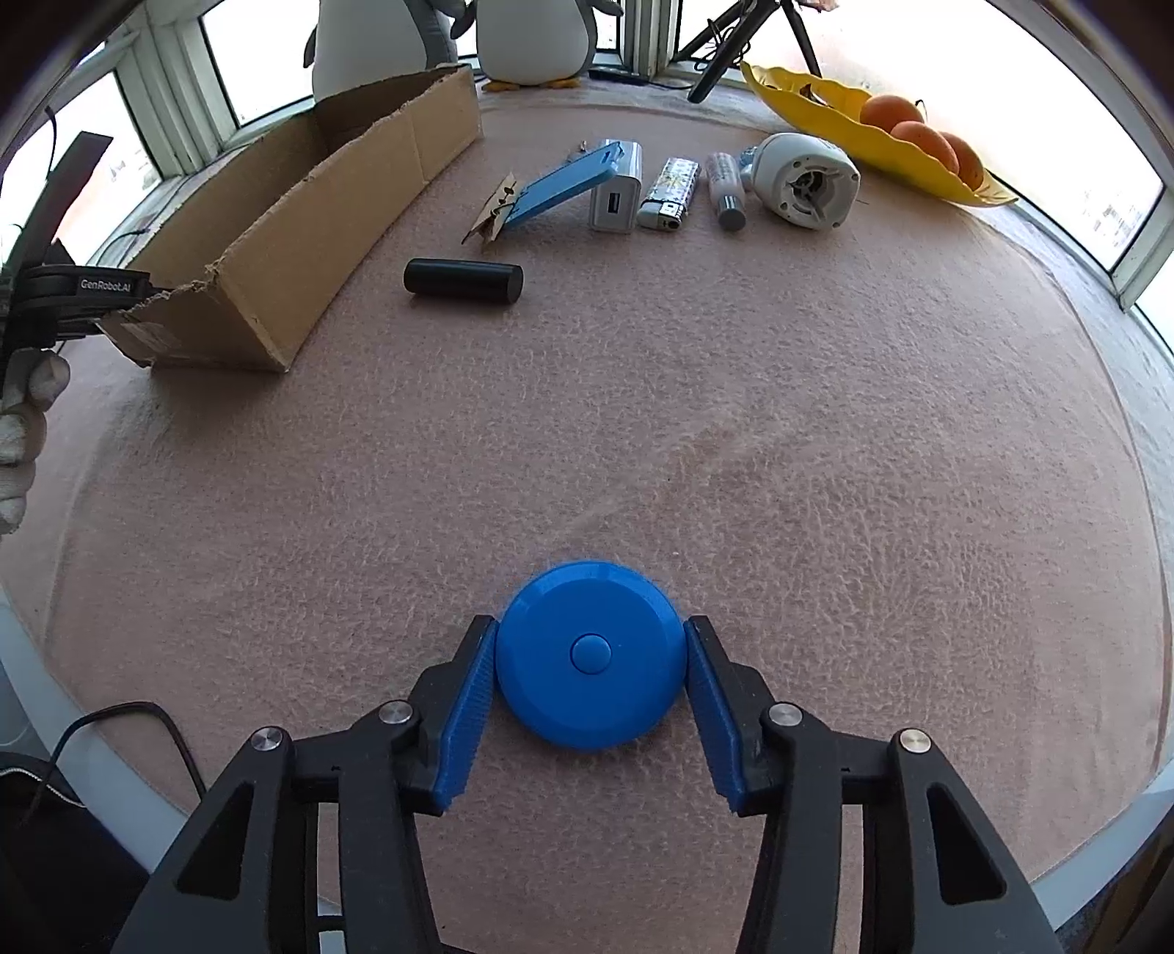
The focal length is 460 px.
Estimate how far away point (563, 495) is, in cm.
14.3
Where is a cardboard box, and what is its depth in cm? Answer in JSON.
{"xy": [258, 249], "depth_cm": 11.7}
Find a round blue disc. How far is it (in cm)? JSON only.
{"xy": [588, 660], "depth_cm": 10.8}
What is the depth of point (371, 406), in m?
0.157
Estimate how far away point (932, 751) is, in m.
0.058
